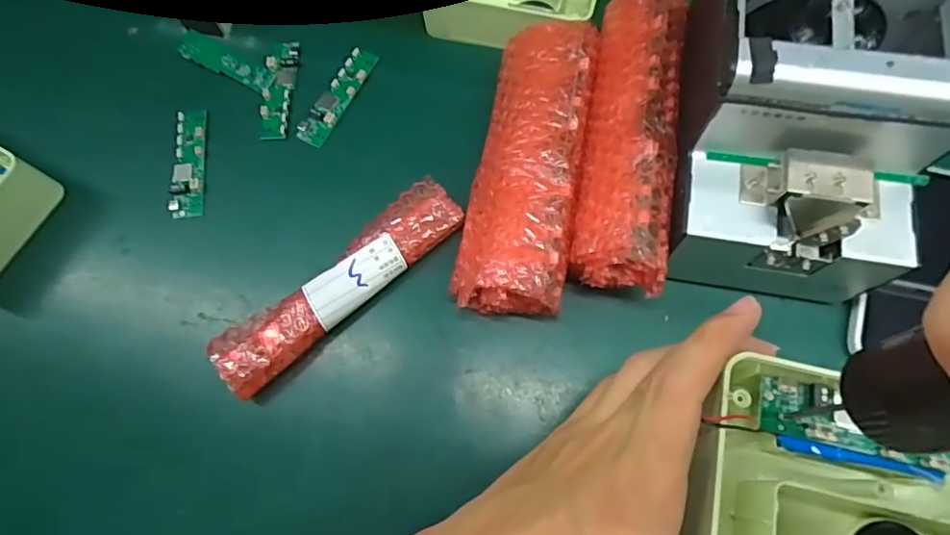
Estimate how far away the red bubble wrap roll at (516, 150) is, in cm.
38.1
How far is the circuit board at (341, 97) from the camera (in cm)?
43.5
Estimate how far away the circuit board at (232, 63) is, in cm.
44.8
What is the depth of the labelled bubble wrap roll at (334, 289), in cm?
38.2
